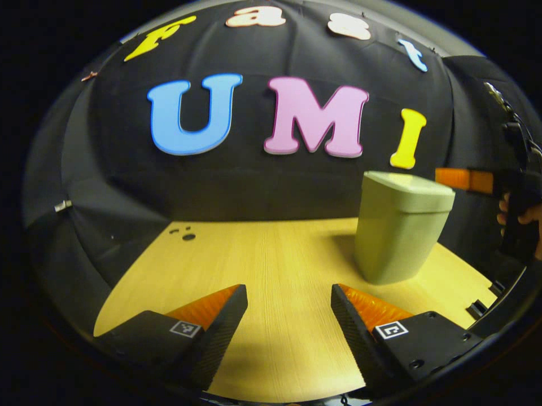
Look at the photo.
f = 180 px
dist the point at (366, 95) to the point at (148, 194)? Answer in cm. -> around 93.2 centimeters
What distance is the bare wooden desk @ (280, 254) from the camera at? Answer in cm. -> around 53.1 centimeters
If I'm looking through this camera, how far away is the point at (234, 341)? Answer in cm. -> around 23.6 centimeters
